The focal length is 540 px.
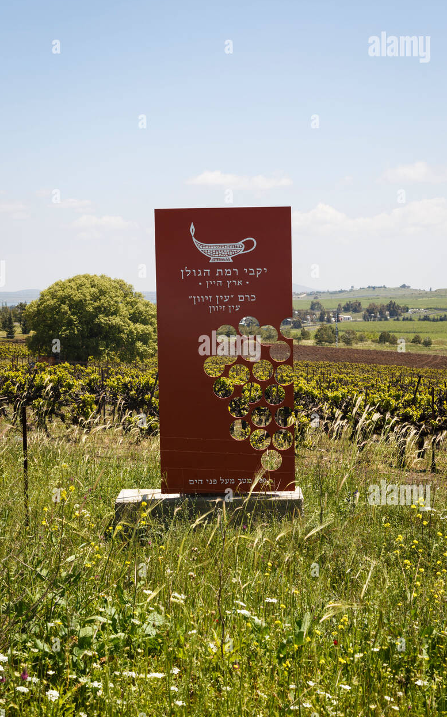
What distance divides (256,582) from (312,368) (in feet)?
110

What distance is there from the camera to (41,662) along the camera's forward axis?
2544mm

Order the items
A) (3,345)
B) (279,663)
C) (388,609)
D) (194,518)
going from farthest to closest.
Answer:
(3,345), (194,518), (388,609), (279,663)

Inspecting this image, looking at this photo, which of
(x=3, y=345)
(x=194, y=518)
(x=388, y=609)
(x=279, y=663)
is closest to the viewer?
(x=279, y=663)

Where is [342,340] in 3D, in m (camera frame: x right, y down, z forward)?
(16.85, -2.54, 77.29)

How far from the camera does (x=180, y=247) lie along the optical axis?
519 centimetres

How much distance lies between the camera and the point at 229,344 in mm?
5130

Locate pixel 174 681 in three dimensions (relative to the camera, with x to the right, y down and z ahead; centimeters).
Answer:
(-24, 157, 260)

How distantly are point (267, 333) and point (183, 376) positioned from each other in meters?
0.98

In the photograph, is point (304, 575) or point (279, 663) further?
point (304, 575)

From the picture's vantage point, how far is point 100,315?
42214 millimetres

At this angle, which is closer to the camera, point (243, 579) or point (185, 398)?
point (243, 579)

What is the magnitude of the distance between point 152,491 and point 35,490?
1.13 metres

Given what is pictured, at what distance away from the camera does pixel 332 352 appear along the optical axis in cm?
5797

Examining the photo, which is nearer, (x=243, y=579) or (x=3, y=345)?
(x=243, y=579)

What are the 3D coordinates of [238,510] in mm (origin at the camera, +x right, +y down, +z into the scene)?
(144, 1469, 5211)

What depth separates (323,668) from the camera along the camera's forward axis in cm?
276

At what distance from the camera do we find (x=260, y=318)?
521 centimetres

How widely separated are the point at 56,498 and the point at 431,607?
290 cm

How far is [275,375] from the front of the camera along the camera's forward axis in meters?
5.39

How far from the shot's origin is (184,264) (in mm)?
5214

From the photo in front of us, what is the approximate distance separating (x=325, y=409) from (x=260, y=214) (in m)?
3.91

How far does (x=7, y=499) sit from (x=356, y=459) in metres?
3.85
